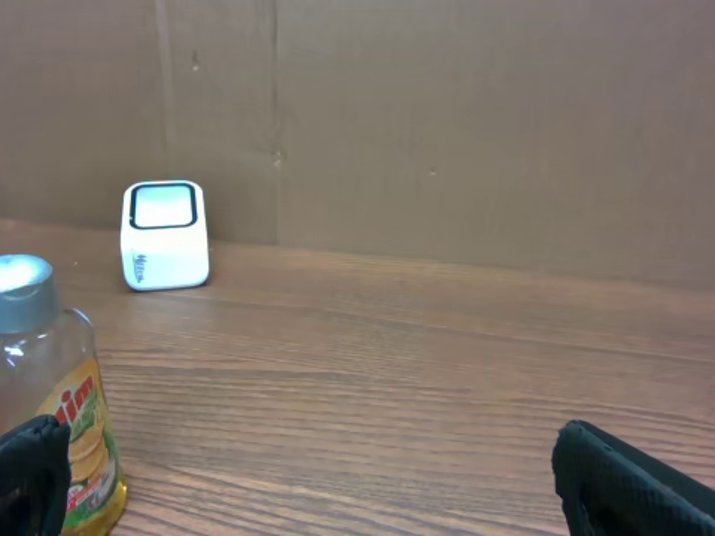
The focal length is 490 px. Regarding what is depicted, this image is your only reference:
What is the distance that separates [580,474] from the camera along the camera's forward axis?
8.9 centimetres

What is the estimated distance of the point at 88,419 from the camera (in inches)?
9.12

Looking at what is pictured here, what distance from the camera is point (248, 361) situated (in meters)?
0.416

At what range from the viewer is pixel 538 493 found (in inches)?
12.44

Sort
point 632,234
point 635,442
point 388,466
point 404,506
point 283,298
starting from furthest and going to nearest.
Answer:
point 632,234 → point 283,298 → point 635,442 → point 388,466 → point 404,506

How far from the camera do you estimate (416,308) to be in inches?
20.45

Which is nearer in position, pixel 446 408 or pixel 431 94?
pixel 446 408

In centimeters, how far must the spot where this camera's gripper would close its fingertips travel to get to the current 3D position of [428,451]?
26.8

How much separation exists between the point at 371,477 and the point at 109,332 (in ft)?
0.919

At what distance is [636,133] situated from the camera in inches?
21.64

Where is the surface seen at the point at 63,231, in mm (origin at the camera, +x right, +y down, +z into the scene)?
(-411, -51, 645)

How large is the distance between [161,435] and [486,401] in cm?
24.8

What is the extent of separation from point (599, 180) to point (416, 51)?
10.15 inches

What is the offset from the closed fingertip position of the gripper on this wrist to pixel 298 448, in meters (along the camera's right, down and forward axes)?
(-0.034, 0.091, 0.237)

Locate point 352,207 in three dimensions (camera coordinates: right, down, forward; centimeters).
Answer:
(-0.8, -7.7, 62.0)

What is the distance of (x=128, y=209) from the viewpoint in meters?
0.521

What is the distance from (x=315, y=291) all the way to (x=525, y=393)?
9.46 inches

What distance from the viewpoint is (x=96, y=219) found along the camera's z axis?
668 mm

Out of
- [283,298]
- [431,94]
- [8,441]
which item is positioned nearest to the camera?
[8,441]

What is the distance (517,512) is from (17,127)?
733 mm

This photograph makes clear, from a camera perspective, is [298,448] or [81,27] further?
[81,27]

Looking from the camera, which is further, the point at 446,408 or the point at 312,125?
the point at 312,125

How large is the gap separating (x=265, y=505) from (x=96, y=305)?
301 mm

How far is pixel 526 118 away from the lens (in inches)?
21.81

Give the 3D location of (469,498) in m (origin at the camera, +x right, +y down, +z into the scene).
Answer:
(0.070, 0.145, 0.308)

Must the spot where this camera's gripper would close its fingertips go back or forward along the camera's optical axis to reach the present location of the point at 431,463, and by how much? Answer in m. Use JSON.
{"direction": "forward", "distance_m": 0.236}

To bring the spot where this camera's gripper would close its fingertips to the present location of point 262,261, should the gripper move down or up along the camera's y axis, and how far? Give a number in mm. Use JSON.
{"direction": "up", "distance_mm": 43}
